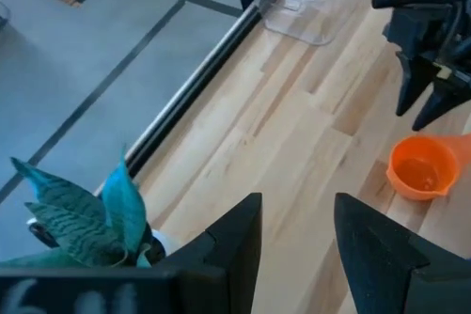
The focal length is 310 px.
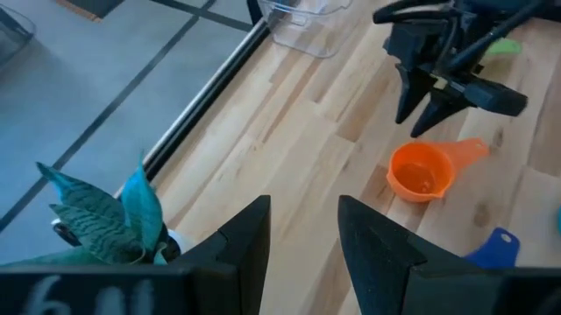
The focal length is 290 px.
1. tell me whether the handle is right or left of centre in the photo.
right
